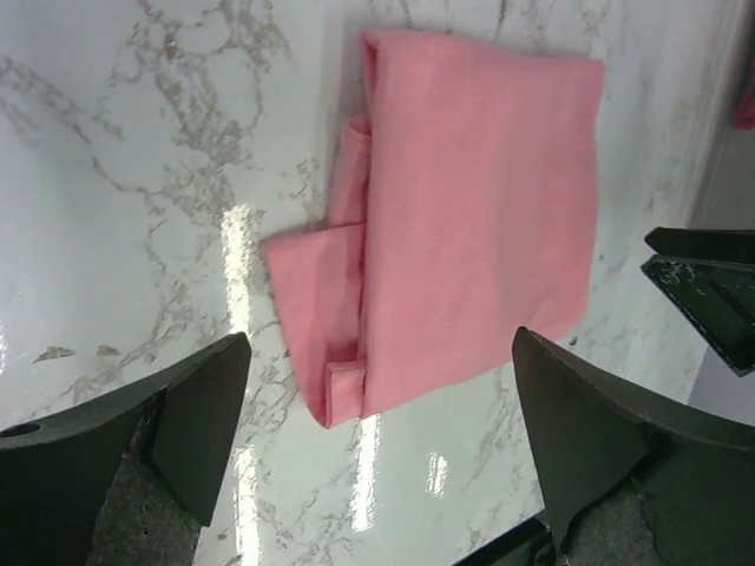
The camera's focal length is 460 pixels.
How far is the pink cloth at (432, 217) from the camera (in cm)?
26.0
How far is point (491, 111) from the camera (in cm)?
25.5
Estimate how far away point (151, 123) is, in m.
0.191
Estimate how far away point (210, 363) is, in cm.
11.5
